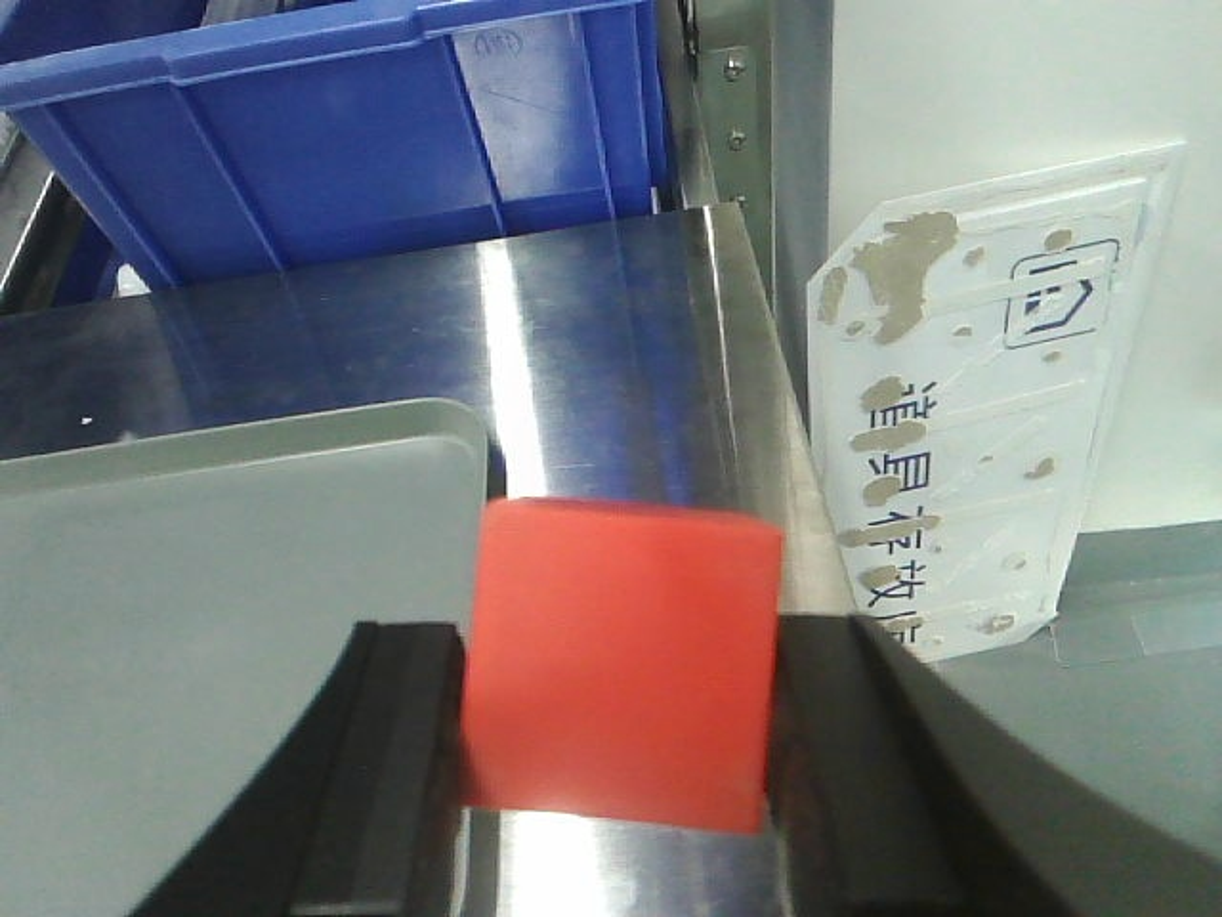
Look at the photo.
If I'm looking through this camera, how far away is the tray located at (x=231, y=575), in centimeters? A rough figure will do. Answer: About 38 cm.
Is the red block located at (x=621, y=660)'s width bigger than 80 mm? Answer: No.
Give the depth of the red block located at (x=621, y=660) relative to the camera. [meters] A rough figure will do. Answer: About 0.10 m.
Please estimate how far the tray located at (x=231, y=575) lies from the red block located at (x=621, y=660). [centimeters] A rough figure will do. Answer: About 33 cm.
